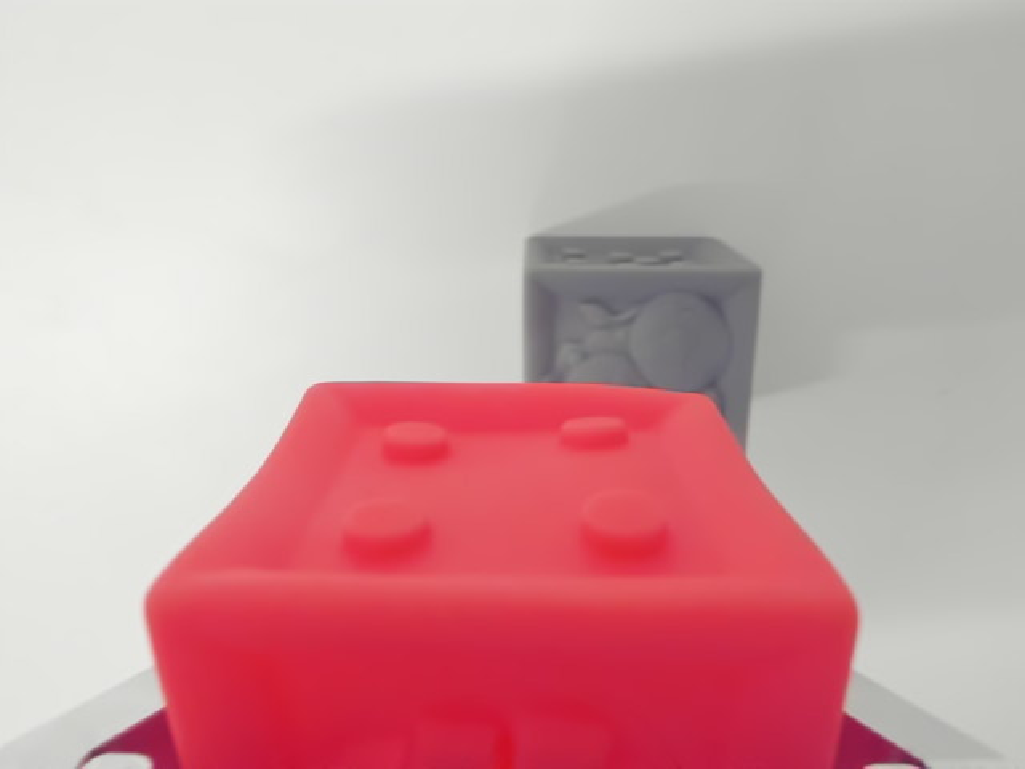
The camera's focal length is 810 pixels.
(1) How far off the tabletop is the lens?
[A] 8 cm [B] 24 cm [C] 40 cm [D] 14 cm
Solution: [B] 24 cm
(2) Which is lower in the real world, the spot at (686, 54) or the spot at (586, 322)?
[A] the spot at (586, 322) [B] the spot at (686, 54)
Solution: [B] the spot at (686, 54)
